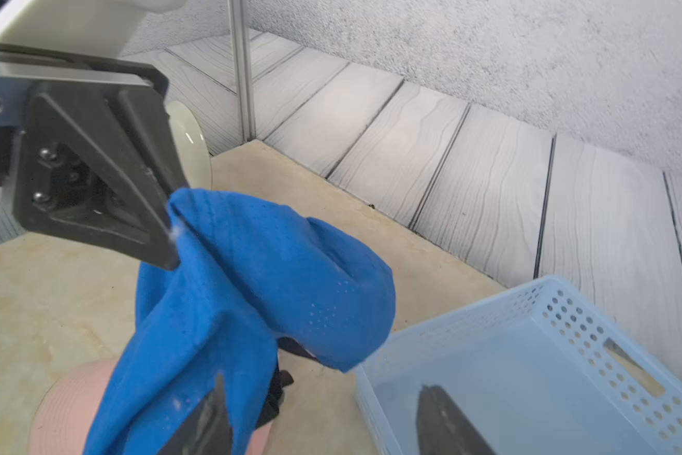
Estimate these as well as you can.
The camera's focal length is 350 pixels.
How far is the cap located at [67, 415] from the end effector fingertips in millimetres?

approximately 447 millimeters

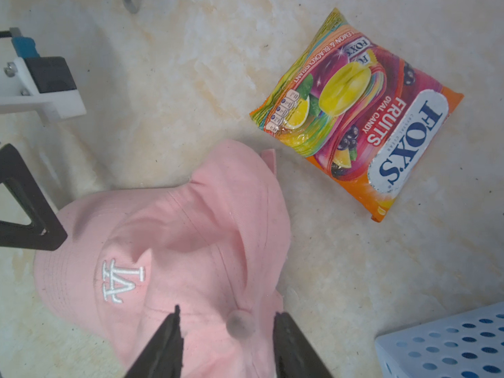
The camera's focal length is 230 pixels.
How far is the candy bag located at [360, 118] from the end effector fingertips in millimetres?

approximately 193 millimeters

